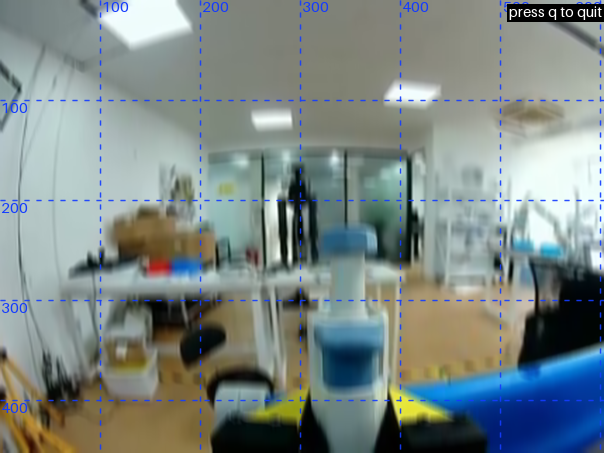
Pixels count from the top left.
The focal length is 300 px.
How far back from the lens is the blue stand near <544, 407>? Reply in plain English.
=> The depth is 0.09 meters.
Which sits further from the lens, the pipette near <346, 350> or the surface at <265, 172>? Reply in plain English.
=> Looks like the surface at <265, 172>.
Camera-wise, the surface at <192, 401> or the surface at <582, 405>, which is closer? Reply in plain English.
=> That's the surface at <582, 405>.
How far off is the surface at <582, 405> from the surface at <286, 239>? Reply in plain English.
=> Somewhere around 3.03 meters.
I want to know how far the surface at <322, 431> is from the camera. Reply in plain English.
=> Estimated at 0.08 meters.
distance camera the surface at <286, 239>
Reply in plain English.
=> Approximately 3.10 meters.
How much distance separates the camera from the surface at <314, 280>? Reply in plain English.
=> Estimated at 1.59 meters.
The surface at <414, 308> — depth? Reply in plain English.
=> It's roughly 3.13 meters from the lens.
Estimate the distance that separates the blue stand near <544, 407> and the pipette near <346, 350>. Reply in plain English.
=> I get 0.12 meters.
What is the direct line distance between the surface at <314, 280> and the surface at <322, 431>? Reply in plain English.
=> Approximately 1.52 meters.
